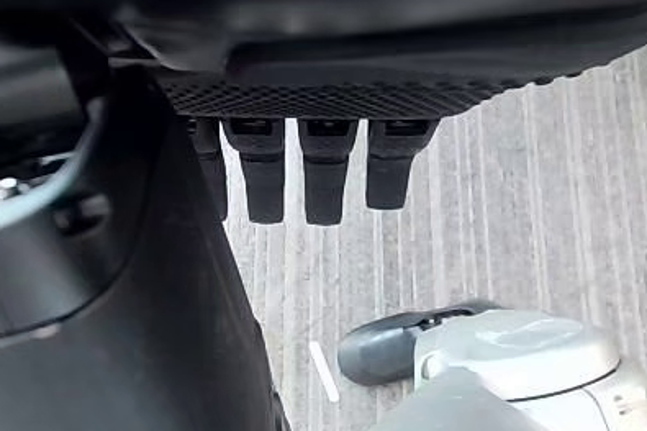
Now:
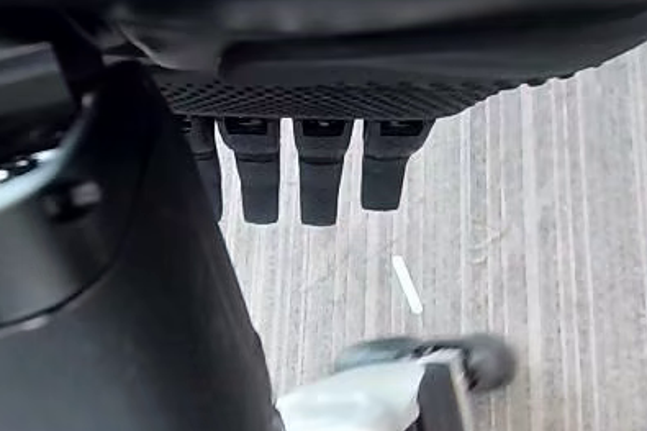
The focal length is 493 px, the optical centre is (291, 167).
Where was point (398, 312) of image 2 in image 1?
[312, 402]
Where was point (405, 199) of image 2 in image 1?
[318, 282]
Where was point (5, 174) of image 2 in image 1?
moved
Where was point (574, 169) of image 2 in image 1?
[478, 255]
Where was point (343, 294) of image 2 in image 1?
hidden
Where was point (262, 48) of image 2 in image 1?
on the gripper
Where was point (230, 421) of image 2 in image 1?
on the gripper
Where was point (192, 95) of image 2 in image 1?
on the gripper
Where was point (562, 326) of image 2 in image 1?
hidden
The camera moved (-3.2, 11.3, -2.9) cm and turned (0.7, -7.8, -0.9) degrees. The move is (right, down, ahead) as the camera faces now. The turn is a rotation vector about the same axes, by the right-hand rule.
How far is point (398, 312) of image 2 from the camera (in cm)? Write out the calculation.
Match in image 1: (312, 402)
Lens distortion: small
With the camera's turn undone = (312, 402) rotated by (-0.7, 7.8, 0.9) degrees = (377, 414)
Shift in y = 414 − 312 = 102 px
Pixels from centre = 414 − 167 = 247 px
Depth = (focal length × move down − pixels from centre × move ahead) / shift = (493 × 11.3 − 247 × (-2.9)) / 102 = (5570.9 − (-716.3)) / 102 = 6287.2 / 102 = 61.6 cm
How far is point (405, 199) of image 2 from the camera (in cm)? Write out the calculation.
Match in image 1: (318, 282)
Lens distortion: small
With the camera's turn undone = (318, 282) rotated by (-0.7, 7.8, 0.9) degrees = (385, 291)
Shift in y = 291 − 199 = 92 px
Pixels from centre = 291 − 167 = 124 px
Depth = (focal length × move down − pixels from centre × move ahead) / shift = (493 × 11.3 − 124 × (-2.9)) / 92 = (5570.9 − (-359.6)) / 92 = 5930.5 / 92 = 64.5 cm
